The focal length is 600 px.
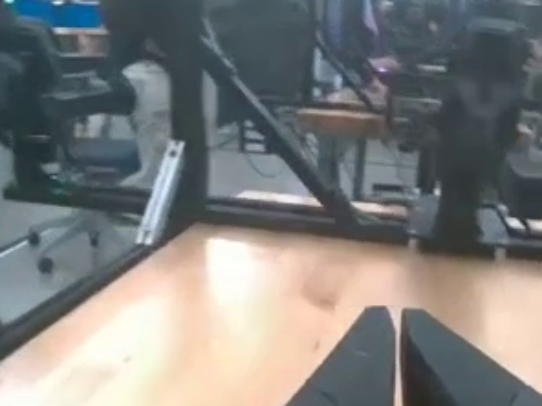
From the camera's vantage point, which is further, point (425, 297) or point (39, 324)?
point (425, 297)

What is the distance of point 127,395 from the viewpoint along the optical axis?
42.5cm

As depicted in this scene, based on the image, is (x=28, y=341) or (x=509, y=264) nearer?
(x=28, y=341)

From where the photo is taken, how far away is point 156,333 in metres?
0.518

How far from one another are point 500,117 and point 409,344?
53.5 cm

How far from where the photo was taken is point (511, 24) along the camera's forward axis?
0.566m

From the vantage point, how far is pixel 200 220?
821 mm

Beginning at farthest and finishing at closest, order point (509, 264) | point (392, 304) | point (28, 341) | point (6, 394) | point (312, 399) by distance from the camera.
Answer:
point (509, 264) > point (392, 304) > point (28, 341) > point (6, 394) > point (312, 399)

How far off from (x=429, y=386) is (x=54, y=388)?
16.16 inches

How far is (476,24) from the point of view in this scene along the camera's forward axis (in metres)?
0.565

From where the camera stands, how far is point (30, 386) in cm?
43.6

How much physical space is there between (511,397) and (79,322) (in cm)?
51.4

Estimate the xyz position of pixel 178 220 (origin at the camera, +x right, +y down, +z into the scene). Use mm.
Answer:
(-117, 24, 797)

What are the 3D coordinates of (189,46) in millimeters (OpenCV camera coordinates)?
(-96, -190, 764)

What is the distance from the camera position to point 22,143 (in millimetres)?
858

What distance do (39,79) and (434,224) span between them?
555 mm

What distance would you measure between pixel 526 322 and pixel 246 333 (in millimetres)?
266

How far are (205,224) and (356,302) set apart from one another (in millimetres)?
298

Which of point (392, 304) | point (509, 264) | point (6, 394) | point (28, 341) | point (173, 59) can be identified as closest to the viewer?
point (6, 394)

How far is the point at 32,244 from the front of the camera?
2963mm

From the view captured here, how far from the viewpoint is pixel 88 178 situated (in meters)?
0.906

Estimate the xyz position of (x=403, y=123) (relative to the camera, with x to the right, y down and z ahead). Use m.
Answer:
(0.136, -0.080, 0.604)

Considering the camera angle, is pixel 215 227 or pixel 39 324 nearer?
pixel 39 324
